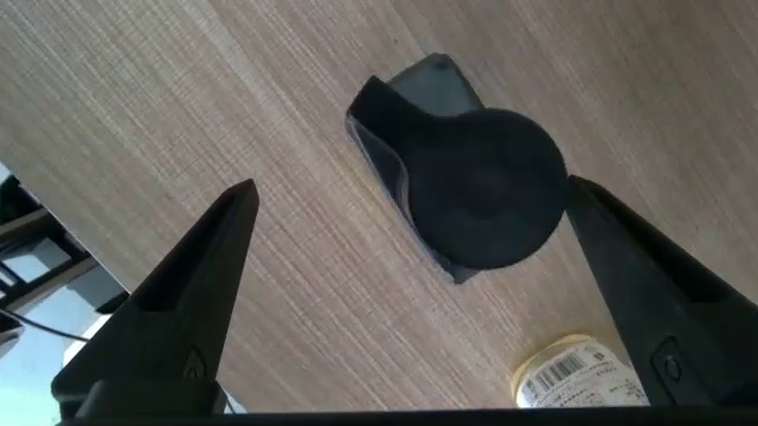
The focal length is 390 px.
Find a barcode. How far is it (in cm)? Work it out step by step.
Pixel: (570, 365)
Endpoints: (539, 384), (580, 357)
Size in pixels = sqrt((580 - 539)^2 + (384 - 357)^2) = 49 px
Real size: about 2.7 cm
Depth = focal length * real size / size in pixels = 390 * 2.7 / 49 = 21.5 cm
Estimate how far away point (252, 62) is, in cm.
18.8
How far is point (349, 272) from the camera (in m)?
0.209
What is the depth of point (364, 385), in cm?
22.1
